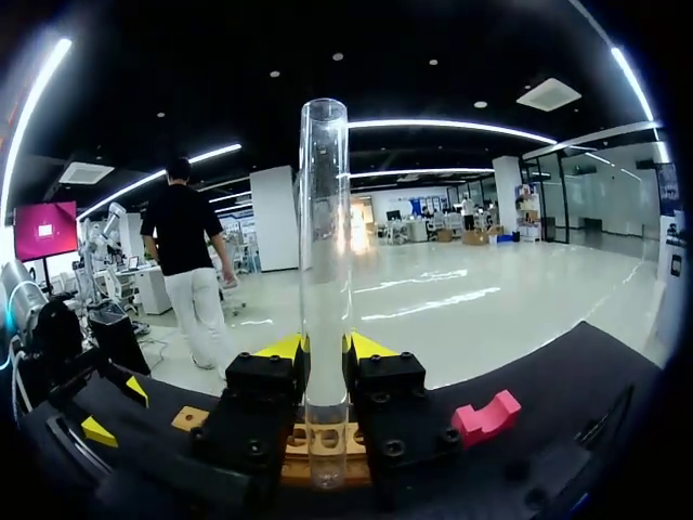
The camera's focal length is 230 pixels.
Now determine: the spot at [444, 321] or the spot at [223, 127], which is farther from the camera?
The spot at [223, 127].
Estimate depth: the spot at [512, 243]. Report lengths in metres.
Roughly 4.53 m.
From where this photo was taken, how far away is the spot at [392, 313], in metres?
Roughly 2.40 m.
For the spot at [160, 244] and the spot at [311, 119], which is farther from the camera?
The spot at [160, 244].
